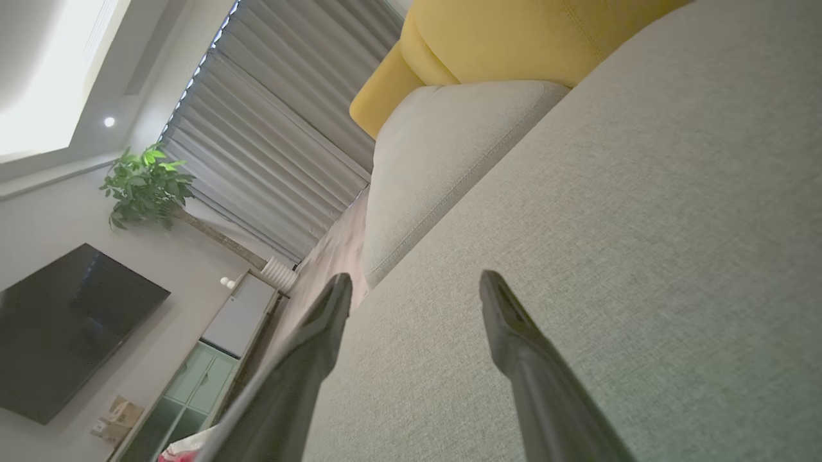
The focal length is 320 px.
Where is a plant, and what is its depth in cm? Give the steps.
Position in the image: (148, 187)
Opposite edges: (146, 222), (147, 147)
Size in the image = √((147 − 146)² + (222 − 147)²) = 75 px
True size ≈ 69.1 cm
Depth = focal length × true size ÷ size in the image = 320 × 69.1 ÷ 75 = 294.8 cm
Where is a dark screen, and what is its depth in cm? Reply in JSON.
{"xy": [65, 327], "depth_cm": 187.9}
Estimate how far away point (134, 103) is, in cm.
309.4
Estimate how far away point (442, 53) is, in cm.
126.6
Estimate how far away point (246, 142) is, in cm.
346.1
